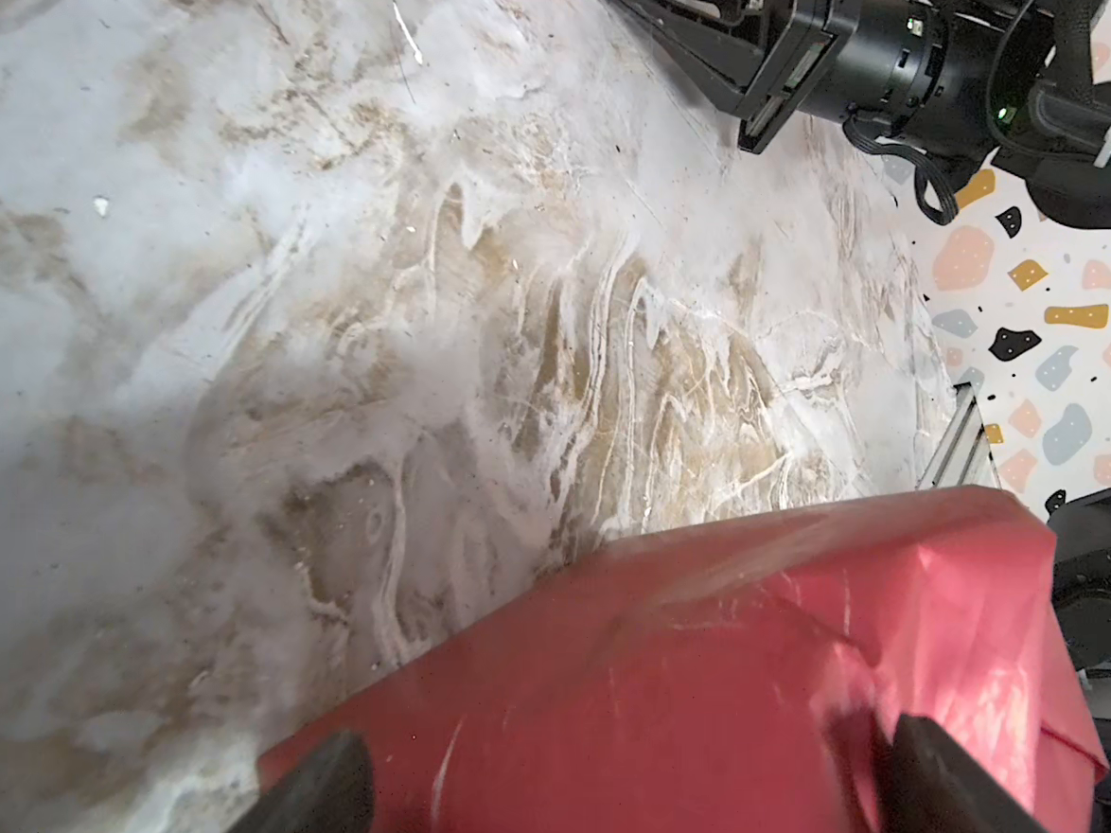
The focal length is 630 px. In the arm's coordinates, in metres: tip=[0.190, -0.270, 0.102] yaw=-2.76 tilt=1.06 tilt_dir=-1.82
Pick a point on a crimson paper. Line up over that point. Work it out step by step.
Crimson paper: pixel (669, 692)
Going straight down, the gripper lands at: (624, 773)
Gap right in the image ≈ 0.000 m
Gap up in the image ≈ 0.011 m
Image right, in the arm's axes = (cos(yaw), sin(yaw)) = (cos(-2.76), sin(-2.76)) = (-0.928, -0.372)
Image up, in the arm's axes = (-sin(yaw), cos(yaw)) = (0.372, -0.928)
Move = gap right * image right + gap up * image up = 0.000 * (-0.928, -0.372) + 0.011 * (0.372, -0.928) = (0.004, -0.010) m
Goal = tip + move = (0.190, -0.270) + (0.004, -0.010) = (0.194, -0.280) m
Length of the move = sqrt(0.004^2 + (-0.010)^2) = 0.011 m
Lined up before the move (within 0.02 m)? 0.011 < 0.02, so yes
